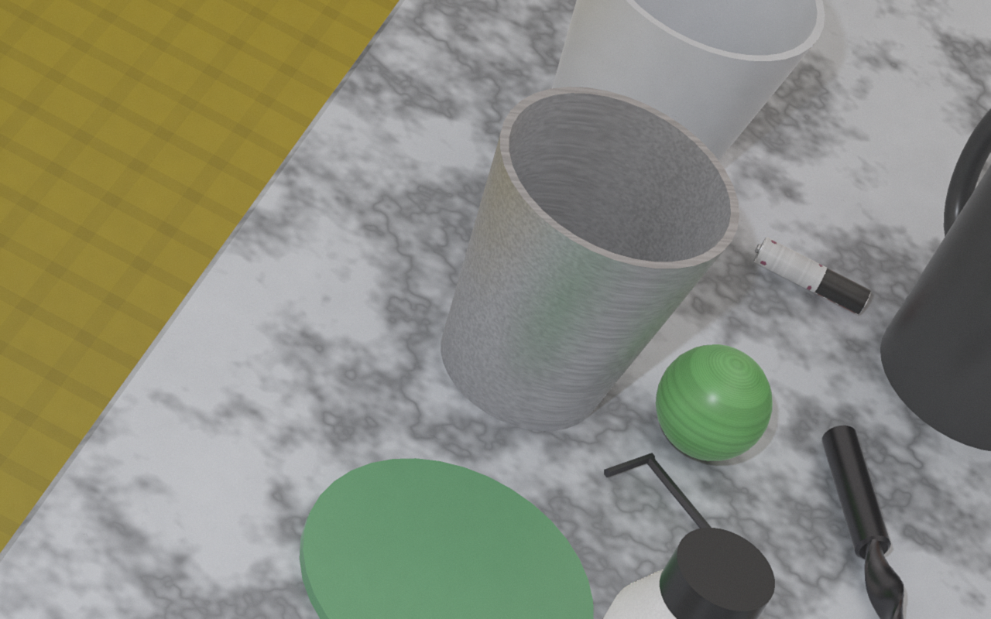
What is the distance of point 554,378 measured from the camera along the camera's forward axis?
985 millimetres

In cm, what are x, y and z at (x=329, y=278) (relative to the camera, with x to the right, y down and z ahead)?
(-5.7, -1.1, 102.5)

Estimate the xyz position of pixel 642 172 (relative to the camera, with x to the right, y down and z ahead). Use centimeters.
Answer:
(5.0, -4.6, 100.8)

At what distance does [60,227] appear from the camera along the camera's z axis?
2220mm

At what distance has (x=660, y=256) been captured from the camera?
1009mm

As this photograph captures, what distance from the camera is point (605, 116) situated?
3.278ft

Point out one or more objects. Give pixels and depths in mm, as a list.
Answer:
- hex key (664, 480): 1011 mm
- ball (714, 402): 1000 mm

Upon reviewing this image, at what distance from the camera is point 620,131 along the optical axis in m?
1.003

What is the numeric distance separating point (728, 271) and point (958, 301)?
92 mm

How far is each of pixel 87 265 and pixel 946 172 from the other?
3.656 ft

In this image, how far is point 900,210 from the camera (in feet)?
3.833

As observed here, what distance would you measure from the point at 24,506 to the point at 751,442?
1090 millimetres

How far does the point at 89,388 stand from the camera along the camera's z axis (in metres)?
2.117

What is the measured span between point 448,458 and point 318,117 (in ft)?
0.532

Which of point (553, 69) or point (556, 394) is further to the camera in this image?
point (553, 69)

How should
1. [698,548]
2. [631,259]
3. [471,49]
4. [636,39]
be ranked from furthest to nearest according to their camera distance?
[471,49] > [636,39] > [631,259] > [698,548]

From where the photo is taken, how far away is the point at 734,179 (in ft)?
3.756

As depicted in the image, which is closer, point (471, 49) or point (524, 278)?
point (524, 278)
